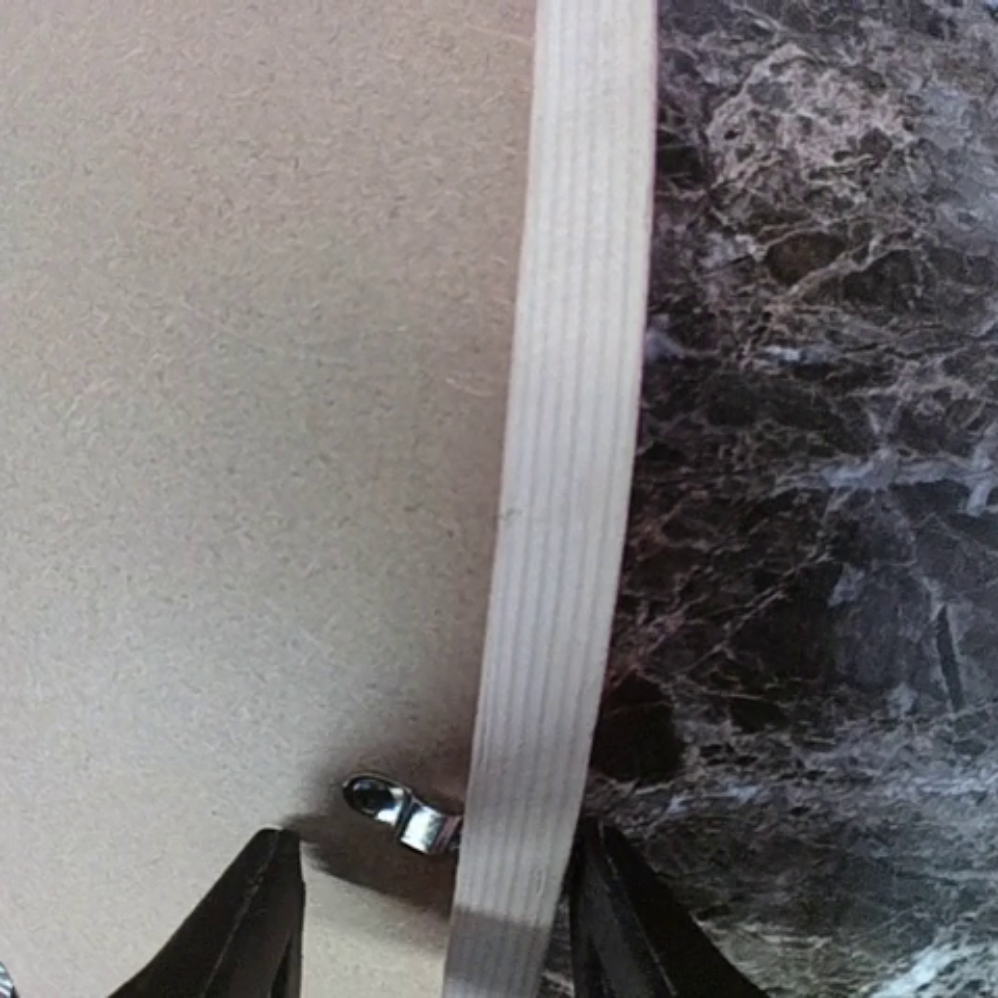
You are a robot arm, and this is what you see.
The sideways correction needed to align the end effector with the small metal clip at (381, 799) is 8 mm left.
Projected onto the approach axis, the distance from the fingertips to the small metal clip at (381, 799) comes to 10 mm.
